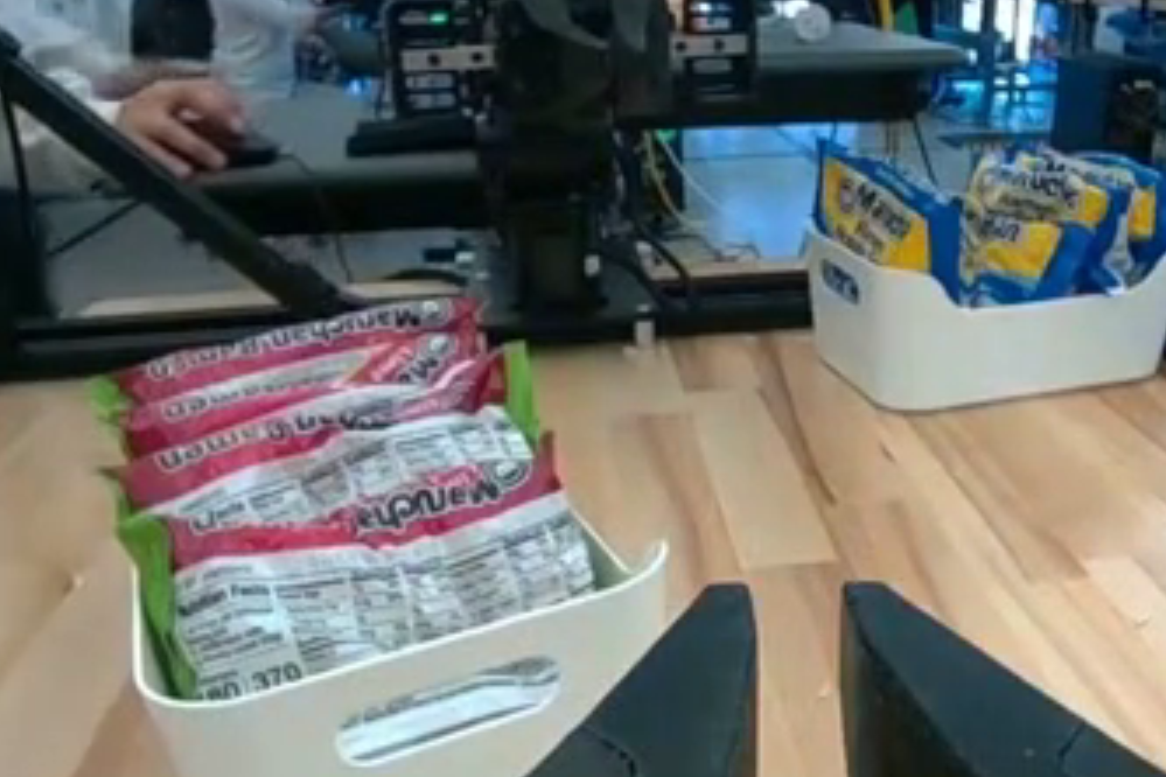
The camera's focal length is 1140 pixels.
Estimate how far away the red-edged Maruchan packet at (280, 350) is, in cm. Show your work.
True size ≈ 12.8 cm
Edge pixels: (114, 387), (477, 308)
Size in the image = √((477 − 114)² + (387 − 308)²) = 371 px
Depth = focal length × true size ÷ size in the image = 1140 × 12.8 ÷ 371 = 39.3 cm
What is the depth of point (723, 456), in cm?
57.1
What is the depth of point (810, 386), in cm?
66.3
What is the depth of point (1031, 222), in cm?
63.4
